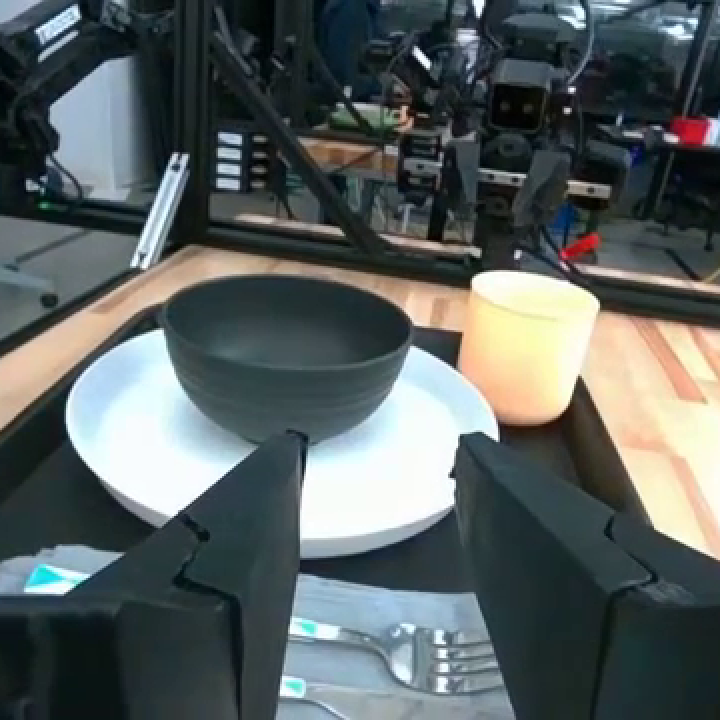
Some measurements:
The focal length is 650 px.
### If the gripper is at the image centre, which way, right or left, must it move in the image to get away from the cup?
Left.

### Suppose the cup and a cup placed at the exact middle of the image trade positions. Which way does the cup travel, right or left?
Left.

